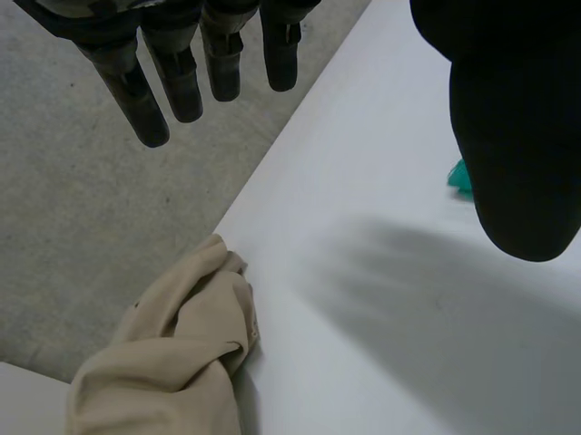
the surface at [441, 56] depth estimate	14.0 in
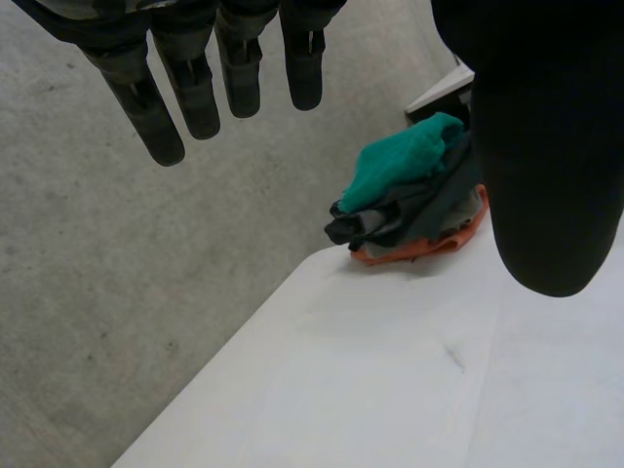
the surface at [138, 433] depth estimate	24.8 in
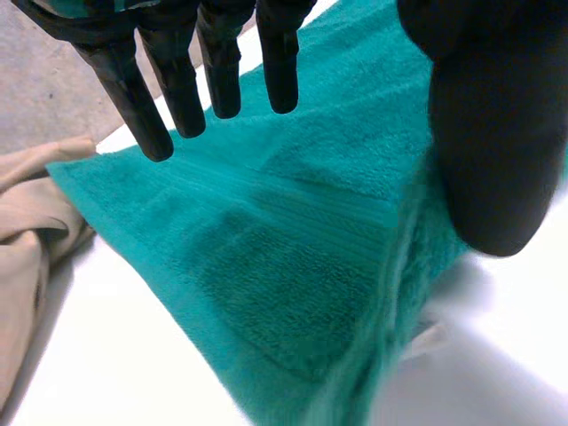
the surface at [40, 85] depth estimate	21.7 in
